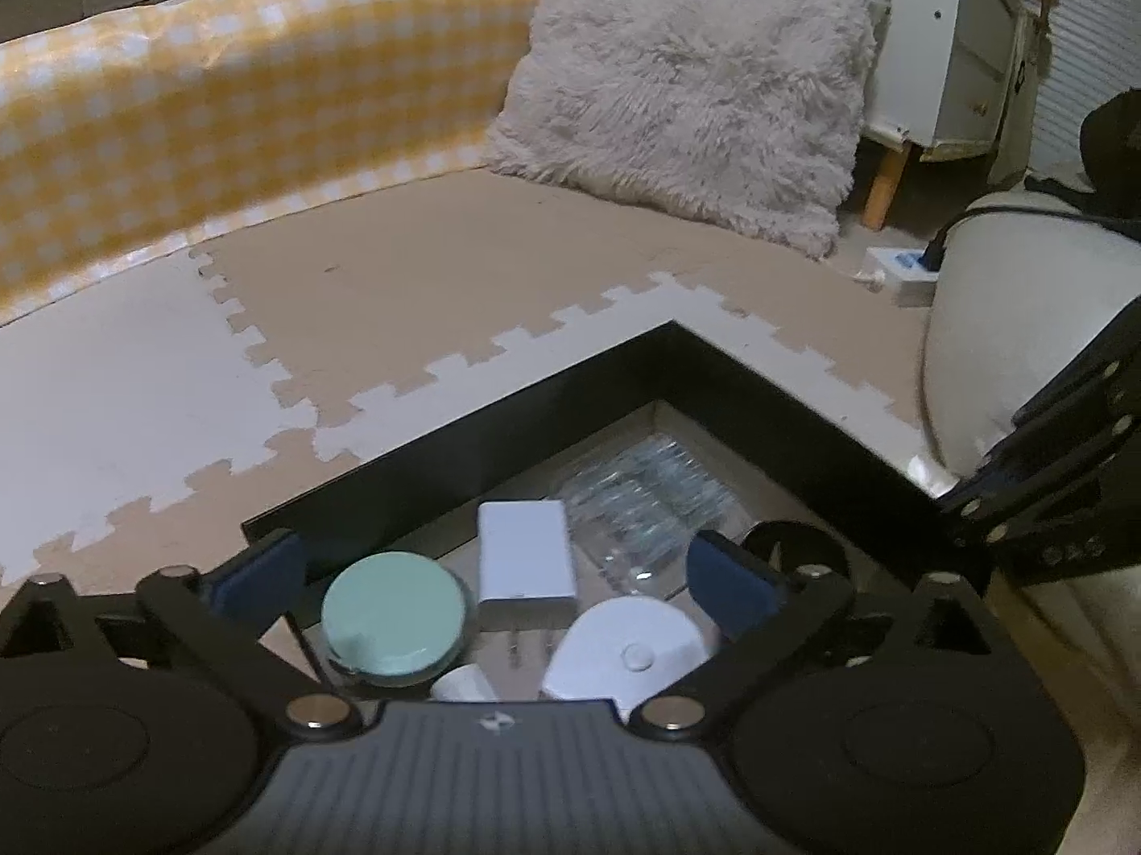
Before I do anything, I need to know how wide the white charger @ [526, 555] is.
Probably around 3.4cm.
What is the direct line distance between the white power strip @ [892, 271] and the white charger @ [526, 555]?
Estimated: 42.9cm.
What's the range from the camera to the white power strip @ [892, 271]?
Its depth is about 43.0cm.
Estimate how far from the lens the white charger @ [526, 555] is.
It's 21.7cm away.
